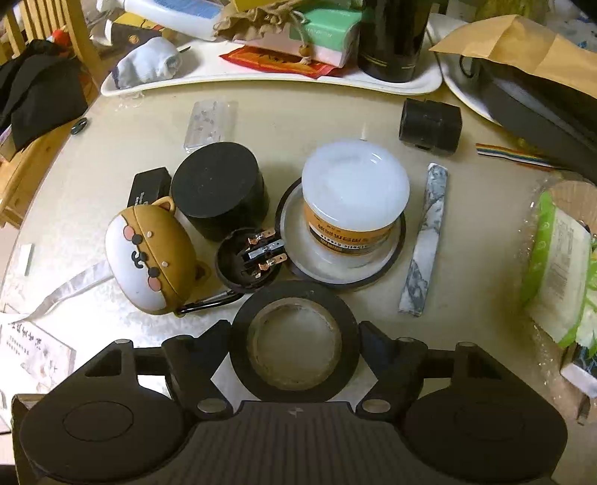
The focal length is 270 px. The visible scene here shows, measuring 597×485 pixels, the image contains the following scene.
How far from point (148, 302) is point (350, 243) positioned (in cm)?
11.5

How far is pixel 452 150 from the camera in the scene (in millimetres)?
183

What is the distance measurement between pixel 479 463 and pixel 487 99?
0.27 metres

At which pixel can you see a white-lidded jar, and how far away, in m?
(354, 197), 0.126 m

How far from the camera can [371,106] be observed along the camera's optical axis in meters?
0.23

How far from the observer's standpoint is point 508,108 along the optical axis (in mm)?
159

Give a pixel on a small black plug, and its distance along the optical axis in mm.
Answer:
(250, 257), 163 mm

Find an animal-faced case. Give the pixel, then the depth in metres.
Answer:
(149,257), 0.139 metres

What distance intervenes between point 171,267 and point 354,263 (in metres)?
0.10

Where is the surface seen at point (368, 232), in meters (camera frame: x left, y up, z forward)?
(-0.033, 0.012, 0.125)

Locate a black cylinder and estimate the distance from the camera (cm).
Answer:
(220, 190), 15.4 cm

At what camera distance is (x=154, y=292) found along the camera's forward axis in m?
0.14

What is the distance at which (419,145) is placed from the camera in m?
0.20

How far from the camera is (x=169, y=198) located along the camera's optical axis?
0.16 meters

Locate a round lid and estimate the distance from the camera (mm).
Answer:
(294, 239), 174 mm

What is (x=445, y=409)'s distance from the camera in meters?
0.05

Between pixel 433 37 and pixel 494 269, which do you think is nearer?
pixel 494 269

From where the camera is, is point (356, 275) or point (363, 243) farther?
point (356, 275)

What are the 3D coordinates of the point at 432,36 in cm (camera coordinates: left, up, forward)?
(-18.7, 30.3, 25.5)

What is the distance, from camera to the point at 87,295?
184 mm

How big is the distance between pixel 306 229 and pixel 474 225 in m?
0.13
